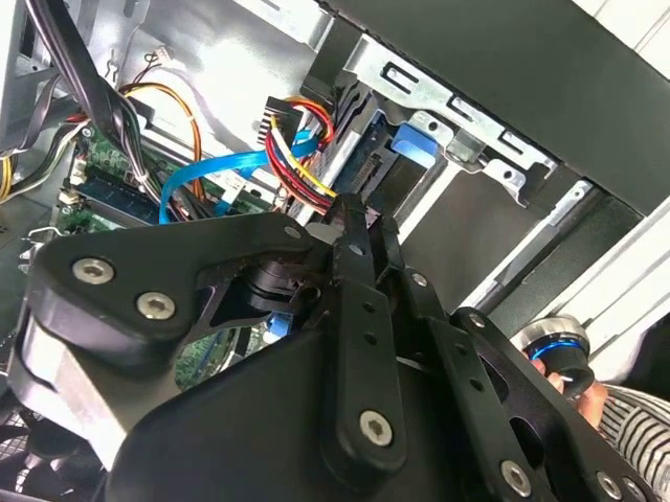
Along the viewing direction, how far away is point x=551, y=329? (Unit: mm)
393
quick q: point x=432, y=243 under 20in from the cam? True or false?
True.
